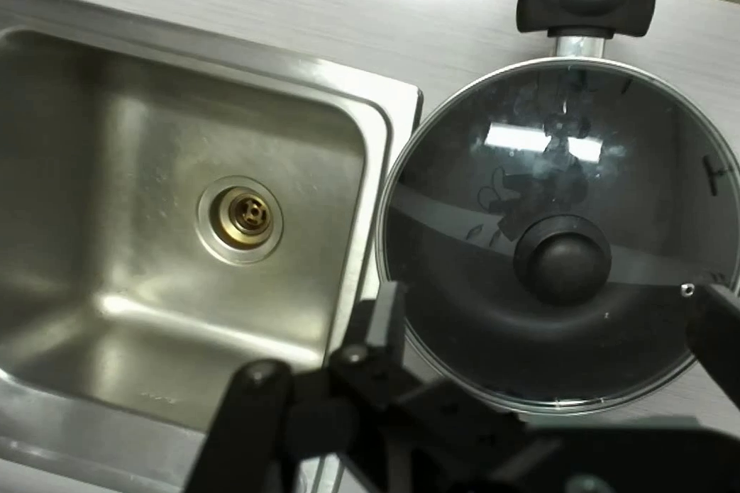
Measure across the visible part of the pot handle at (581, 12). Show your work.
Real size ≈ 8.1 cm
Endpoints: (516, 12), (653, 12)
Size in the image = 653 - 516 = 137 px
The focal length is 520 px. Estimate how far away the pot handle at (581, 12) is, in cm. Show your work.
Distance = focal length × real size / size in the image = 520 × 8.1 / 137 = 30.7 cm
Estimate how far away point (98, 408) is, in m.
0.58
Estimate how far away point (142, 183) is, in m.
0.70
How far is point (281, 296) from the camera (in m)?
0.72
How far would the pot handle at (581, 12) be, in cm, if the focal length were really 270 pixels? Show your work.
Distance = focal length × real size / size in the image = 270 × 8.1 / 137 = 16.0 cm
